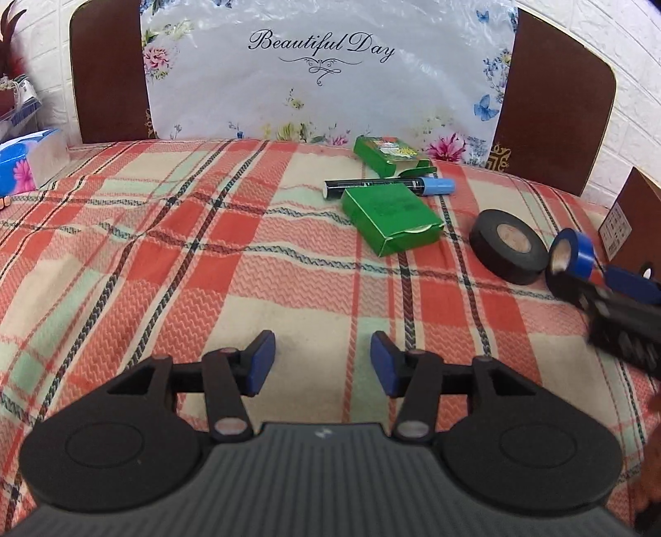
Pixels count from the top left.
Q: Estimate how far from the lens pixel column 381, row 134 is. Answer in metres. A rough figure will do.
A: 0.35 m
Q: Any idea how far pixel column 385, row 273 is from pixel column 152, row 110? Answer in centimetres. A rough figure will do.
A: 37 cm
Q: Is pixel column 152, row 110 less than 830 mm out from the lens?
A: Yep
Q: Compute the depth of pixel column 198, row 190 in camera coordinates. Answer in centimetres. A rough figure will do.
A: 24 cm
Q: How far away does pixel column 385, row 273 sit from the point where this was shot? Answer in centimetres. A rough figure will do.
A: 20 cm
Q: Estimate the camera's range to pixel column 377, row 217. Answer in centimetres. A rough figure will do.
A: 21 cm
